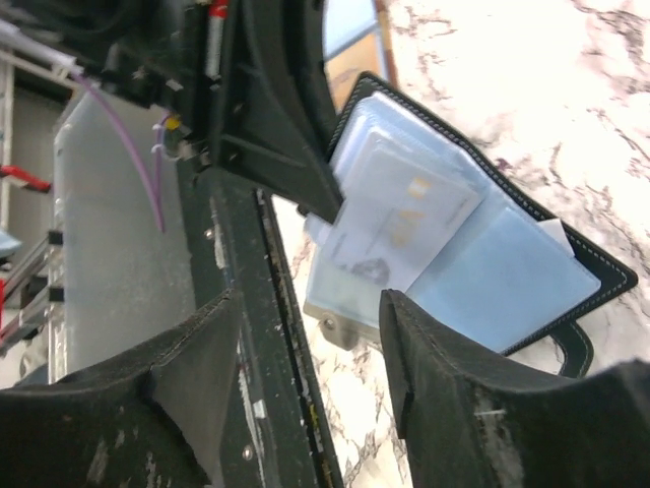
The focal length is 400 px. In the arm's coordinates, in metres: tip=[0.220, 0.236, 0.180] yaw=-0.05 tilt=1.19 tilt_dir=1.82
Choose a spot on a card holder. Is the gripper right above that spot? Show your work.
Card holder: pixel (614, 277)
Spot straight below the gripper: (463, 314)
Error right in the picture ≈ 0.092 m
Error up in the picture ≈ 0.010 m
Picture right, in the arm's axes = (cos(yaw), sin(yaw)) = (cos(-0.05), sin(-0.05)) = (0.999, -0.050)
Picture up, in the arm's axes = (-sin(yaw), cos(yaw)) = (0.050, 0.999)
Move = error right · picture right + error up · picture up = 0.092 · (0.999, -0.050) + 0.010 · (0.050, 0.999) = (0.092, 0.005) m
Goal = tip + move = (0.220, 0.236) + (0.092, 0.005) = (0.312, 0.241) m
Length of the move = √(0.092² + 0.005²) = 0.092 m
Lined up (within 0.02 m)? 0.092 ≥ 0.02, so no
